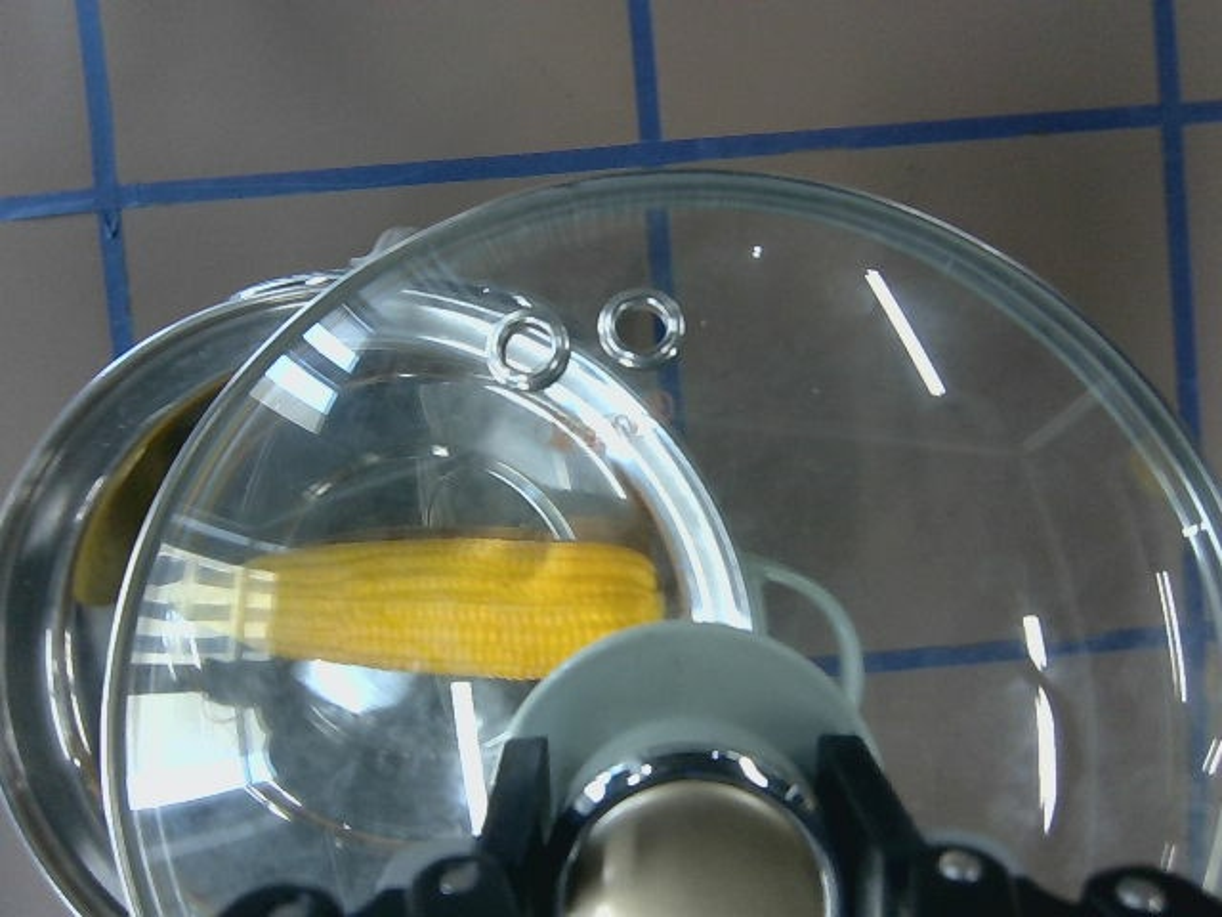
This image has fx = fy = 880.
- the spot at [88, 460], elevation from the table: 8 centimeters
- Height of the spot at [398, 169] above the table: 0 centimeters
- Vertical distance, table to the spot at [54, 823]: 11 centimeters
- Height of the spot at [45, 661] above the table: 9 centimeters
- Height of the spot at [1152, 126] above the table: 0 centimeters
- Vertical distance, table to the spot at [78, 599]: 8 centimeters
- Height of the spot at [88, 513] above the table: 8 centimeters
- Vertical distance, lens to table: 40 centimeters
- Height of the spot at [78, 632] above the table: 9 centimeters
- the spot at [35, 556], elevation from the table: 9 centimeters
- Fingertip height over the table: 25 centimeters
